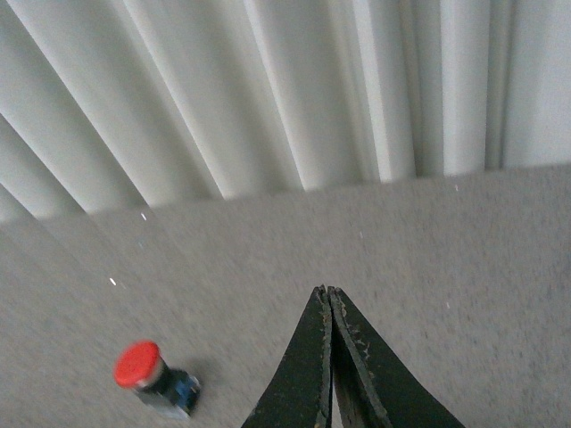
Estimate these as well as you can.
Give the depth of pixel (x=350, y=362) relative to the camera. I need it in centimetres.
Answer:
7.1 centimetres
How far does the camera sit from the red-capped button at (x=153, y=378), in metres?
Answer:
0.274 metres
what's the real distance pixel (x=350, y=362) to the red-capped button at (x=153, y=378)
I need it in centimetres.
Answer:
25.2 centimetres
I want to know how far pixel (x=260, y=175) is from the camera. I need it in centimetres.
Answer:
56.7 centimetres
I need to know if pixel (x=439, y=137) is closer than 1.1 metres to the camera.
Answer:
Yes
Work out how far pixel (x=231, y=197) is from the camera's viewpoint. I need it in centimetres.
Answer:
57.2 centimetres
